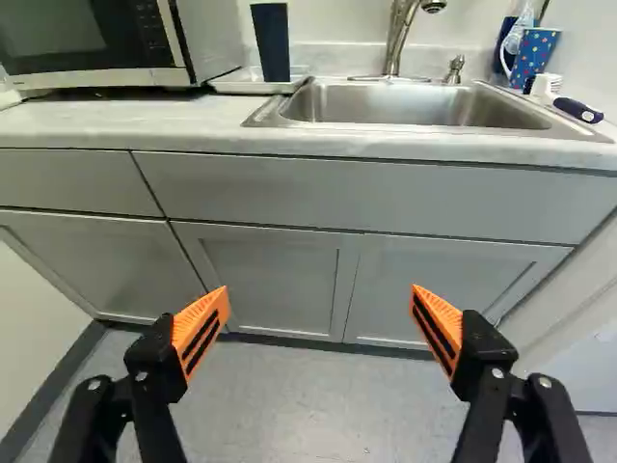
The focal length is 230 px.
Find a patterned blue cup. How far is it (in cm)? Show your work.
Location: (533, 57)
Edge pixels: (518, 52), (546, 63)
Apparent size = √((546 − 518)² + (63 − 52)²) = 30 px
Physical size ≈ 7.8 cm
Depth = focal length × physical size / apparent size = 230 × 7.8 / 30 = 59.8 cm
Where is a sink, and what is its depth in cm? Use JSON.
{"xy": [404, 108], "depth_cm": 73.2}
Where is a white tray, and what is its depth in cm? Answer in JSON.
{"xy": [234, 86], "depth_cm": 56.9}
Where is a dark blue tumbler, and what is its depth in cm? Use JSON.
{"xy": [271, 40], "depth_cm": 54.8}
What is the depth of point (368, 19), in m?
0.720
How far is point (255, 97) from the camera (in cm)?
56.4
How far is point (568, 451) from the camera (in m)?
0.074
